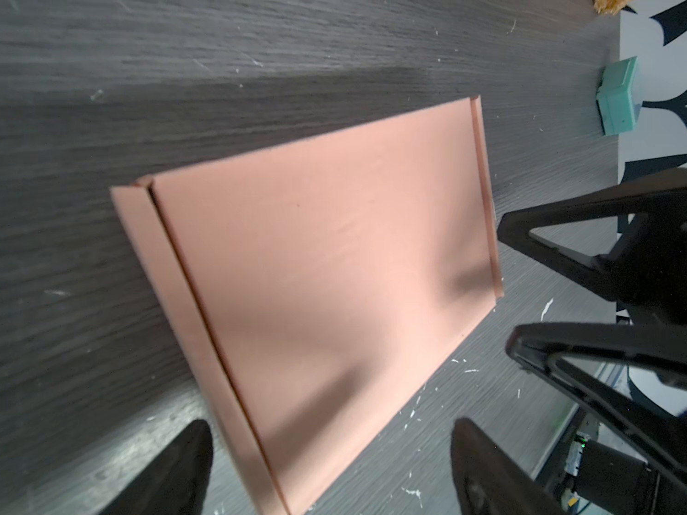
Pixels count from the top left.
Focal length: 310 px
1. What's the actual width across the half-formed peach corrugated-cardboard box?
10.1 centimeters
